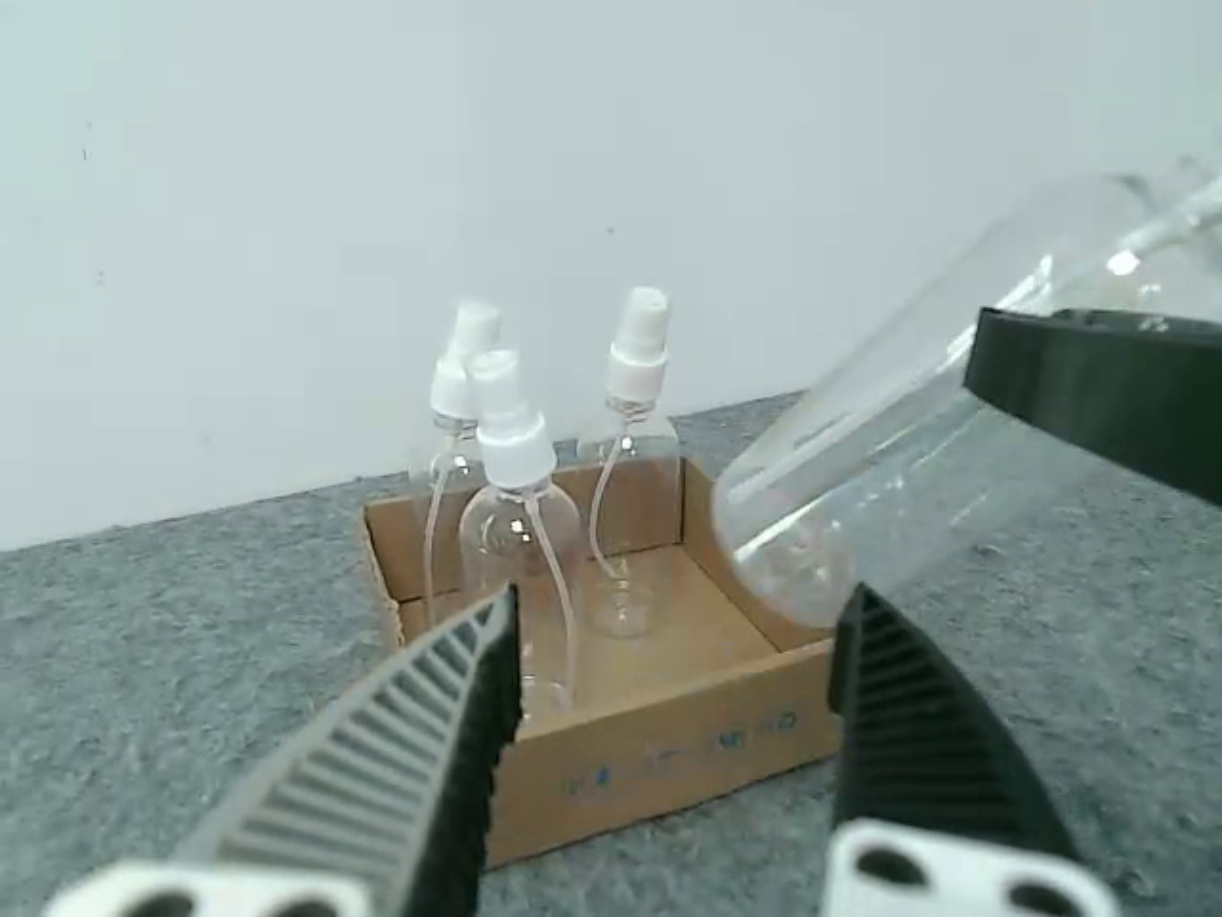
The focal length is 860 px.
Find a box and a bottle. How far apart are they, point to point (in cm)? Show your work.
Box: pixel (701, 707), depth ~ 27.4 cm
Bottle: pixel (631, 440), depth ~ 34.8 cm
Difference in the image plane ~ 8.9 cm
Depth difference = 34.8 - 27.4 = 7.4 cm
Straight-line distance = sqrt(difference in the image plane**2 + depth difference**2) = sqrt(8.9**2 + 7.4**2) = 11.6 cm
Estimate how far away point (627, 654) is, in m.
0.366
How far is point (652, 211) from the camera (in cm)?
52.7
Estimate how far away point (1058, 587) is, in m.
0.420
